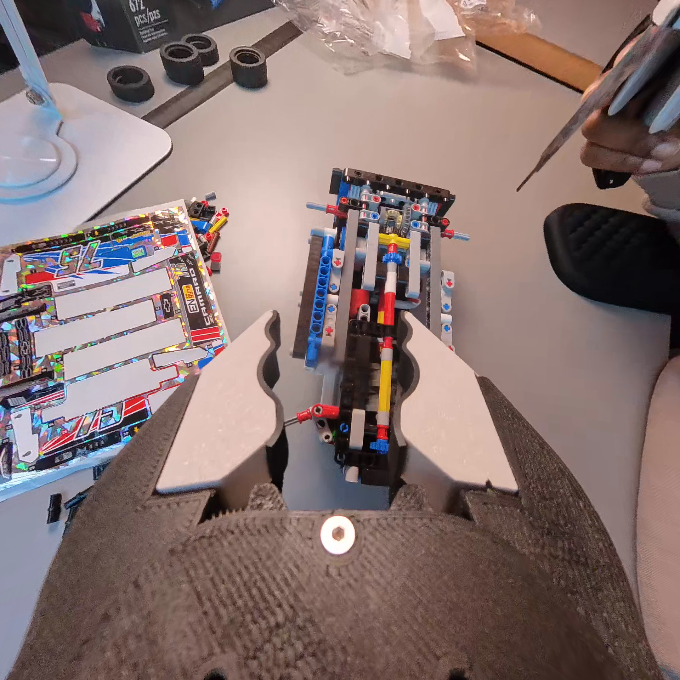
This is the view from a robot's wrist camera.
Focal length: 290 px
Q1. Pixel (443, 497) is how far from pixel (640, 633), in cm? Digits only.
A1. 3.2

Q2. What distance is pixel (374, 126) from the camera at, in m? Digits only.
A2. 0.363

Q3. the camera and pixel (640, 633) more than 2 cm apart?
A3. Yes.

